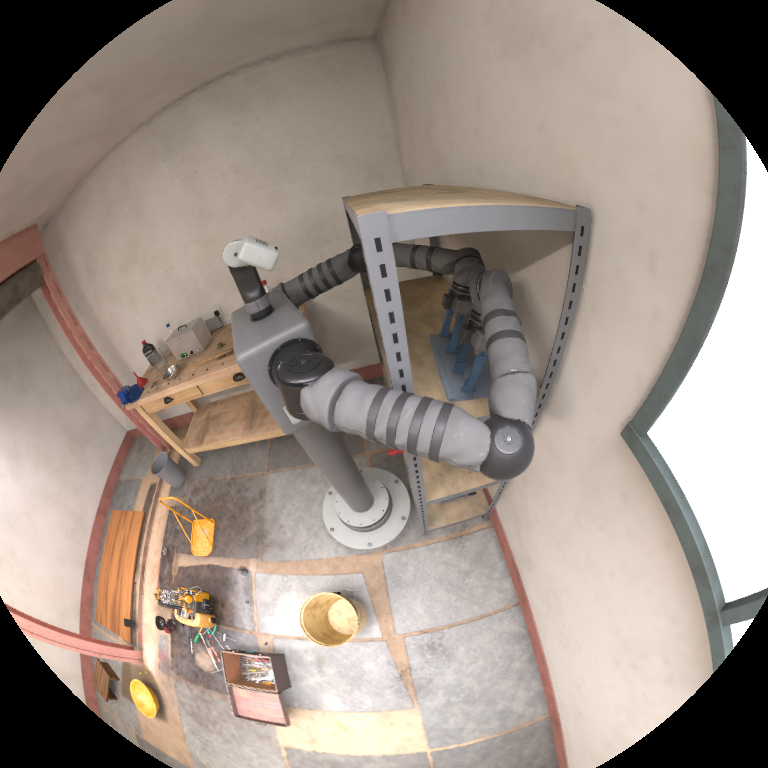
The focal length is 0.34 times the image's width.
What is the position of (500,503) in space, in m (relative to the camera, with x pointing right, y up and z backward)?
(0.576, -0.591, -1.130)

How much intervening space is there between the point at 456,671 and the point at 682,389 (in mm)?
1489

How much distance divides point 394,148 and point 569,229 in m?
1.428

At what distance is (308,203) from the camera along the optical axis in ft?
4.257

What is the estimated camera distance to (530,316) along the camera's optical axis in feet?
2.036

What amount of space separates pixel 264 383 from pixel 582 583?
40.30 inches

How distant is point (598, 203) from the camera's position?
26.8 centimetres

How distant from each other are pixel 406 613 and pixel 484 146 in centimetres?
191.8

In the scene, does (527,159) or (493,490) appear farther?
(493,490)

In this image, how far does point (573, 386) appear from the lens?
504 mm

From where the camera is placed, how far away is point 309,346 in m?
0.536

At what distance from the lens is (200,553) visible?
1.299 meters

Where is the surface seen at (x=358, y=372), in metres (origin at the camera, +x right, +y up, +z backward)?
(-0.218, 0.098, -2.248)

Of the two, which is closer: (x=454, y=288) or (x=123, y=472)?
(x=454, y=288)

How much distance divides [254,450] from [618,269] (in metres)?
2.320

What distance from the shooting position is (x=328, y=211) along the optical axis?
1.357 metres

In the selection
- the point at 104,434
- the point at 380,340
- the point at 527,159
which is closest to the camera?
the point at 527,159

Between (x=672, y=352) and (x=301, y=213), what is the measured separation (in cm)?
175.6

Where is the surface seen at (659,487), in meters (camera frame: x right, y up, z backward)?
(0.445, -0.167, -0.234)

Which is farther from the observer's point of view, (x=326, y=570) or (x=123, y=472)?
(x=123, y=472)

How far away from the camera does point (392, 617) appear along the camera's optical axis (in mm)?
989

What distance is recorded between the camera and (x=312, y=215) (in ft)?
4.446

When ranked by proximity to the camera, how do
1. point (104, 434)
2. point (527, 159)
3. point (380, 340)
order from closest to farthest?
point (527, 159)
point (380, 340)
point (104, 434)
